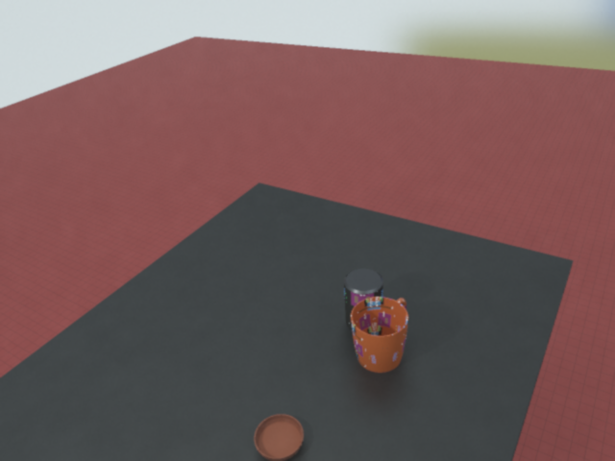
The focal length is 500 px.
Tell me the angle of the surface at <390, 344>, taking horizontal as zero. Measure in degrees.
87
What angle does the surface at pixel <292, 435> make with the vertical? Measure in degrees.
90
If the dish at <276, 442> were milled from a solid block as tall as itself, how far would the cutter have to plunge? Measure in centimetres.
1.3
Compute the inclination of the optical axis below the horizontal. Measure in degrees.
34
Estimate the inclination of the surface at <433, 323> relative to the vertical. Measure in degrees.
90
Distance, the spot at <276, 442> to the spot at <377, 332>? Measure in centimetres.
28.3
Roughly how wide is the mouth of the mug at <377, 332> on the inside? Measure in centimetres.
9.6
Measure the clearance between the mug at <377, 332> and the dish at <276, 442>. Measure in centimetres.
16.2
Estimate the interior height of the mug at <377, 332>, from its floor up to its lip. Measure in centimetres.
9.6
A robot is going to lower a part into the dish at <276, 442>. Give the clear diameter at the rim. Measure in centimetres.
7.5
